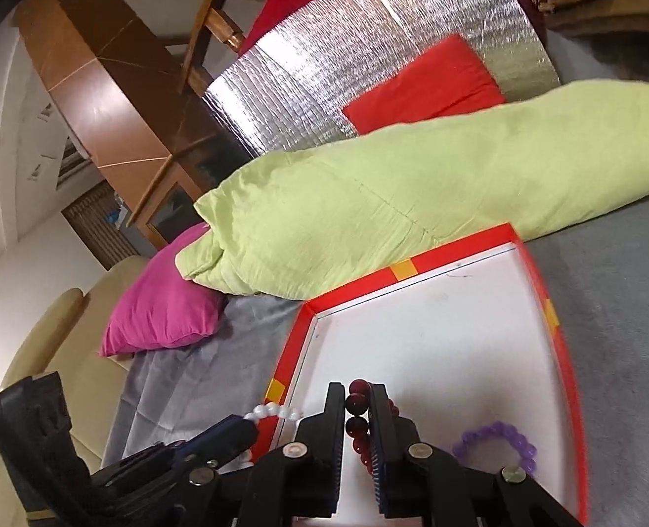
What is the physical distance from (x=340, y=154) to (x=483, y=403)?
33.0cm

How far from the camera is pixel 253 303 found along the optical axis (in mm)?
549

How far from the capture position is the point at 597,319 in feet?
0.486

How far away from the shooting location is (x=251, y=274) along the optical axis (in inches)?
16.99

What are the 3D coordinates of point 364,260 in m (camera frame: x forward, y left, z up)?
(0.370, -0.048, 0.004)

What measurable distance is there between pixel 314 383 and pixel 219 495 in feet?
0.820

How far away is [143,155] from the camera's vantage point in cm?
87.6

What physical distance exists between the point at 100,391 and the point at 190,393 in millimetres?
361

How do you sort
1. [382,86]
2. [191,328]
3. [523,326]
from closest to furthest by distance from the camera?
[523,326], [191,328], [382,86]

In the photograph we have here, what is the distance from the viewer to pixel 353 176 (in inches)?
13.69

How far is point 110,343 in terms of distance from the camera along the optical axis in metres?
0.609

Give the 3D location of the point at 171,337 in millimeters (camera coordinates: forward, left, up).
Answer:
(576, 328, -144)

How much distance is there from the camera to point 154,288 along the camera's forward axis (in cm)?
62.4

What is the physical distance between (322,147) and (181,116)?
71.2cm

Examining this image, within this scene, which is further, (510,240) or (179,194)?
(179,194)

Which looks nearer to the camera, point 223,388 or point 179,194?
point 223,388

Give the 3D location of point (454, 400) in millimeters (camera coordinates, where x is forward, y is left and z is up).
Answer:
(179, -89, -92)

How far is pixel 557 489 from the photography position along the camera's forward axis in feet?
0.289

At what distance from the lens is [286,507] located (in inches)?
2.06

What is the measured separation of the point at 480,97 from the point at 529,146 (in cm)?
48.4

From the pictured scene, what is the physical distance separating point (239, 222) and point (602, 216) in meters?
0.477

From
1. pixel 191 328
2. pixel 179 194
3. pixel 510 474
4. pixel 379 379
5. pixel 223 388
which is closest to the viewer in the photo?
pixel 510 474
